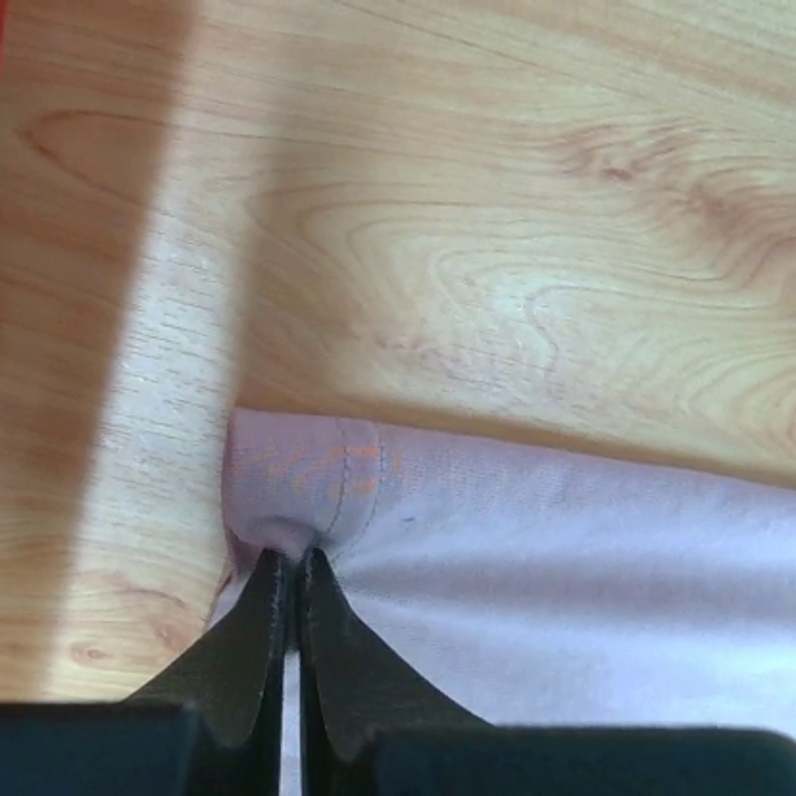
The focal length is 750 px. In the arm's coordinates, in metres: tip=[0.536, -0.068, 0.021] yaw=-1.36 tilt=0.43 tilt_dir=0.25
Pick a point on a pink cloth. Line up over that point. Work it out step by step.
Pink cloth: pixel (562, 587)
Going straight down, the gripper lands at: (294, 560)
Offset right in the image ≈ 0.054 m
Offset up in the image ≈ -0.003 m
Image right, in the arm's axes = (cos(yaw), sin(yaw)) = (cos(-1.36), sin(-1.36)) = (0.209, -0.978)
Image up, in the arm's axes = (-sin(yaw), cos(yaw)) = (0.978, 0.209)
Move = offset right × image right + offset up × image up = 0.054 × (0.209, -0.978) + (-0.003) × (0.978, 0.209) = (0.008, -0.053) m
Goal = tip + move = (0.536, -0.068) + (0.008, -0.053) = (0.544, -0.121) m
Distance to move = √(0.008² + (-0.053)²) = 0.054 m
Lined up before the move (within 0.02 m)? 0.054 ≥ 0.02, so no
